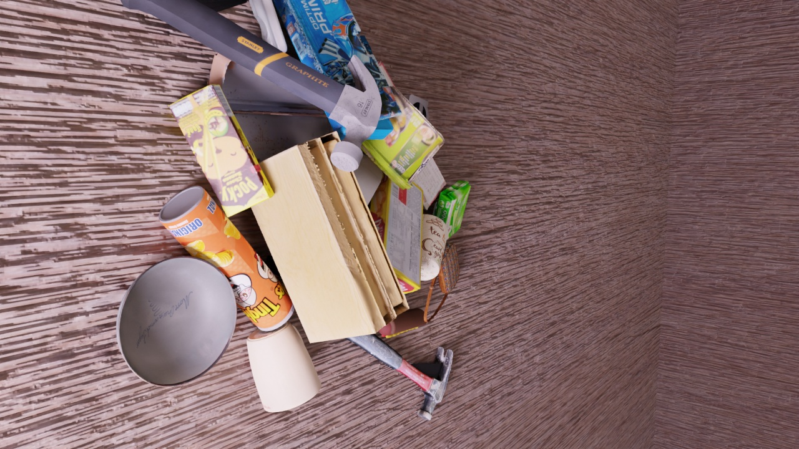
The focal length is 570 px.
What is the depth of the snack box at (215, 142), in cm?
68.9
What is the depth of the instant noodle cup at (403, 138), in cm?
86.0
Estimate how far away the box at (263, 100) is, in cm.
78.6
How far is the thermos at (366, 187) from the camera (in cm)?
85.4
